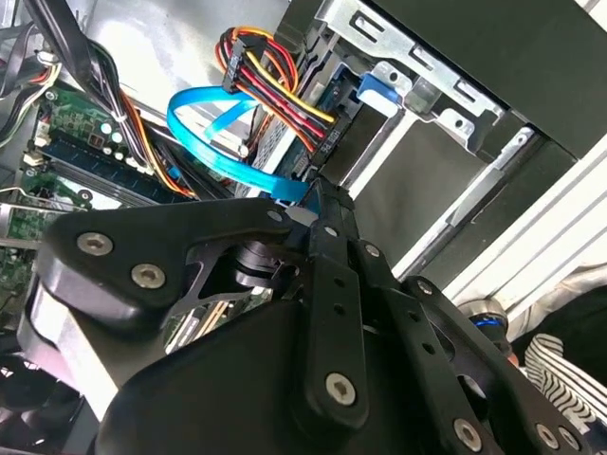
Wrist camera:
What depth would a depth sensor at the camera report for the point at (37,185) (cm)? Answer in JSON. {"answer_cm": 31.0}
Checking: how far is the point at (215,281) from my camera right now (cm)? Answer in JSON. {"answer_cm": 10.5}
Need depth of the point at (241,364) from the camera. Use cm. Answer in JSON. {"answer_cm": 6.7}
Could you estimate how much farther the point at (264,160) is from the camera than the point at (320,90) (cm)? Answer in JSON. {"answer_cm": 3.2}
Please compute the straight-line distance between the point at (383,172) and the point at (226,48). Use cm. Answer in JSON. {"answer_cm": 16.9}
am i right that the point at (226,48) is further from camera than the point at (383,172)
Answer in JSON. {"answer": false}
how far away is the point at (215,281) from the point at (241,364)
Use cm. Answer in JSON. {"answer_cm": 4.1}
